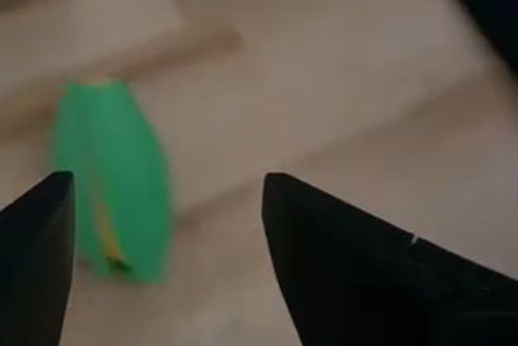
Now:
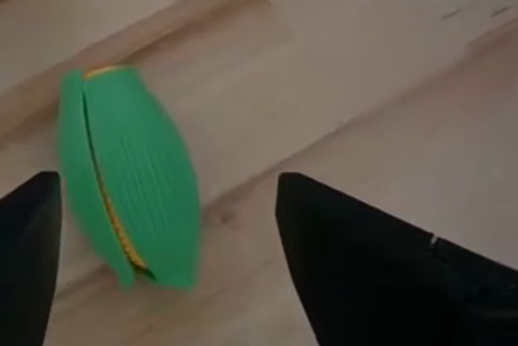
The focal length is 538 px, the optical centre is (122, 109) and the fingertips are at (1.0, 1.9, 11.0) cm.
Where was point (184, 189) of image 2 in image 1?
[162, 197]
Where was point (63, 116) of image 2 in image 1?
[59, 120]
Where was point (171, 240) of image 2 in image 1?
[148, 241]
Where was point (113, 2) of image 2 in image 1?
[108, 27]
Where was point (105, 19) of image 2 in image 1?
[100, 40]
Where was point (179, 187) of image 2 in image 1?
[158, 195]
